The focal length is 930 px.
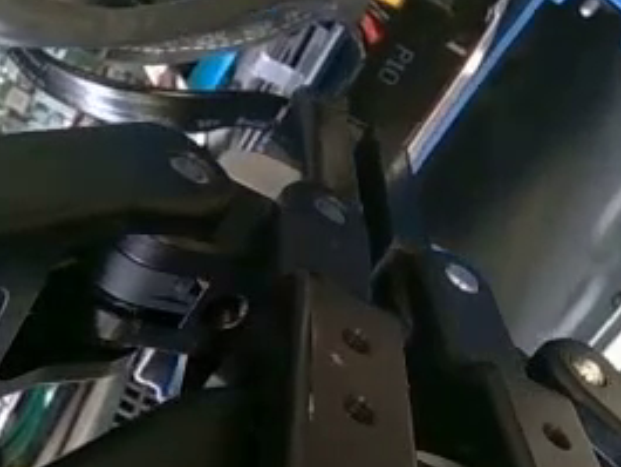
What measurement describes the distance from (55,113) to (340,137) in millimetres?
186

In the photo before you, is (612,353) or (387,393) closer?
(387,393)

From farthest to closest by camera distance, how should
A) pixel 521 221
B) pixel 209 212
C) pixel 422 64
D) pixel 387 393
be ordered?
pixel 521 221 > pixel 422 64 > pixel 209 212 > pixel 387 393

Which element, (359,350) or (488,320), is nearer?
(359,350)

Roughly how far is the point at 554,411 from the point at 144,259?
48 mm

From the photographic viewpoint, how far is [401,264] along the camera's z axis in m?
0.13

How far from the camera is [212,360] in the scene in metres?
0.11

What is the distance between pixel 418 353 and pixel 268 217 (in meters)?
0.03

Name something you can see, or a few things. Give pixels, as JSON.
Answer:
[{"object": "flat dark wire", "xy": [123, 10]}]

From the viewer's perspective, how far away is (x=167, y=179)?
0.365 feet

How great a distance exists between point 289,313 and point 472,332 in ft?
0.10

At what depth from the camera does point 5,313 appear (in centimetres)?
9.5

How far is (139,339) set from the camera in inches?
4.28

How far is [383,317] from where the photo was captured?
0.10m

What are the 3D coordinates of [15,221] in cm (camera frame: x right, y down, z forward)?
(-2.9, -0.1, 9.1)

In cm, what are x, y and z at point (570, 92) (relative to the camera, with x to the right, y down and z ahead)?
(6.5, -3.5, 23.1)

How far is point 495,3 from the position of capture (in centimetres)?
15.4

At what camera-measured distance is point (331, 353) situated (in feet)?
0.30
